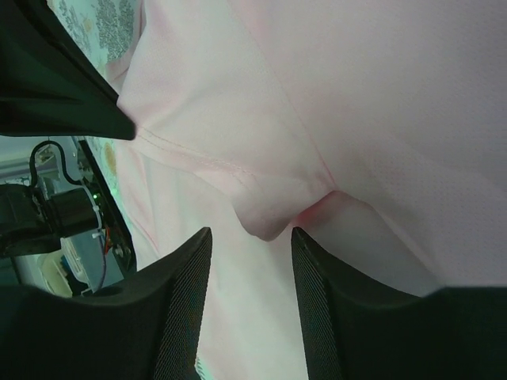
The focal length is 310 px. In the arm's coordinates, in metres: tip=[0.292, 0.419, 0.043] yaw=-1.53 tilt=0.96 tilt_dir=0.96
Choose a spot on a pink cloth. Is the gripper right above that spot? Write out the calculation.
Pink cloth: at (344, 119)
Going straight down, the gripper lands at: (265, 227)
Offset right in the picture ≈ 0.030 m
Offset up in the picture ≈ 0.055 m
Picture right, in the arm's axes = (cos(yaw), sin(yaw)) = (cos(-1.53), sin(-1.53)) = (0.041, -0.999)
Picture up, in the arm's axes = (-sin(yaw), cos(yaw)) = (0.999, 0.041)
Move = offset right × picture right + offset up × picture up = 0.030 × (0.041, -0.999) + 0.055 × (0.999, 0.041) = (0.056, -0.028) m
Target = tip + move = (0.292, 0.419) + (0.056, -0.028) = (0.348, 0.391) m
Distance to move = √(0.056² + (-0.028)²) = 0.063 m
Lined up (within 0.02 m)? 0.063 ≥ 0.02, so no
